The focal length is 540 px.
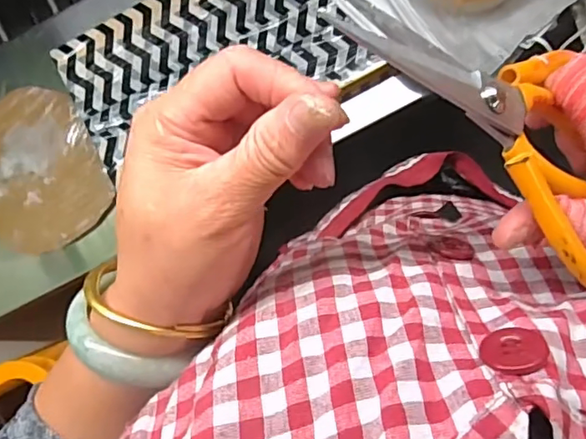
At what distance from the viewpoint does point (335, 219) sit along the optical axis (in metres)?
0.417

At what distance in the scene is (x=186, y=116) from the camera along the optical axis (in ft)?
0.627

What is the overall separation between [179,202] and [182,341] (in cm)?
7.2

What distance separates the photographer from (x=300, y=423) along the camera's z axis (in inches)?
7.08

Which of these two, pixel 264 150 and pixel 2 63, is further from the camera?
pixel 2 63

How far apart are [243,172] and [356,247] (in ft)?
0.319

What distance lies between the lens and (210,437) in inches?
6.91

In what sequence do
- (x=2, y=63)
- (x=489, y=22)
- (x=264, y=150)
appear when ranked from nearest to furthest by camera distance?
(x=264, y=150)
(x=489, y=22)
(x=2, y=63)

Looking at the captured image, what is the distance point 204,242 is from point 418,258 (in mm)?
106

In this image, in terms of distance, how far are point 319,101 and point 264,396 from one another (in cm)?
10.3

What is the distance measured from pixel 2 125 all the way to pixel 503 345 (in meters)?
0.549

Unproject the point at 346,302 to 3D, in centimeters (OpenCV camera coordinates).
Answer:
(2.2, 3.3, 21.2)

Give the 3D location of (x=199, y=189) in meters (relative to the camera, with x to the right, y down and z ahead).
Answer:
(-0.031, -0.010, 0.187)

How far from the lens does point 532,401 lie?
15.8 cm

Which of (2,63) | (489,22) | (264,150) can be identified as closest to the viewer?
(264,150)

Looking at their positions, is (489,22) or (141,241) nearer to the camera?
(141,241)

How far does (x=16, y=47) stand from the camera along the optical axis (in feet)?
1.882

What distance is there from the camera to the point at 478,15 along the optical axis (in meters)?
0.455

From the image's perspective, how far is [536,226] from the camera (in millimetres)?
205

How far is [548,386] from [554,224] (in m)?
0.066

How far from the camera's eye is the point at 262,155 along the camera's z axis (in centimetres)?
18.1

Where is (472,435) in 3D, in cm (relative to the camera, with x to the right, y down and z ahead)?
(5.6, 6.7, 15.9)
